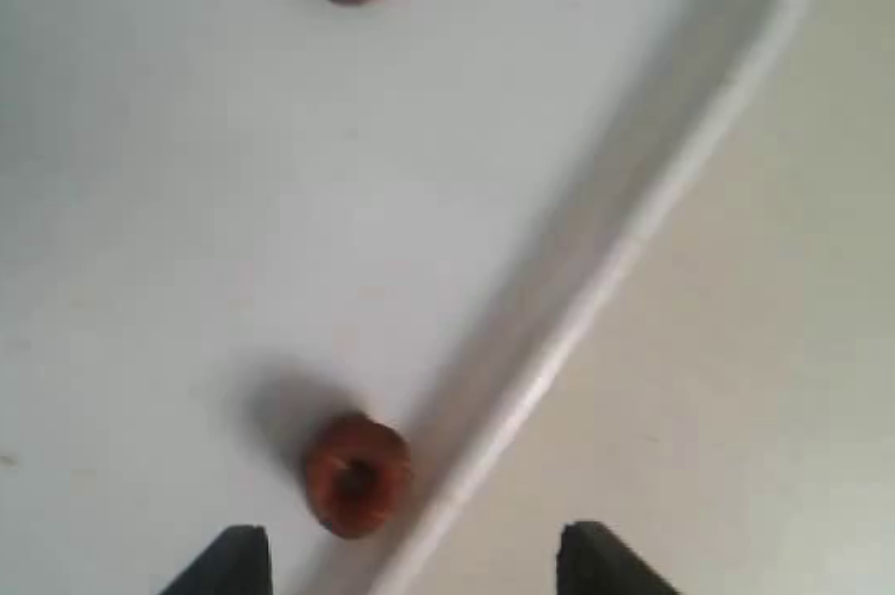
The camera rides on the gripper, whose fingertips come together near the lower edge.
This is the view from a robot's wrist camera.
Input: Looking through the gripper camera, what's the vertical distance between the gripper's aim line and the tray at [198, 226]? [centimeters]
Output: Target offset 4.1 cm up.
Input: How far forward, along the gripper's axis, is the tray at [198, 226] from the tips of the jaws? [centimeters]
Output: Approximately 6.6 cm.
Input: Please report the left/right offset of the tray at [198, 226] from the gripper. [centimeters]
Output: About 4.4 cm to the left.
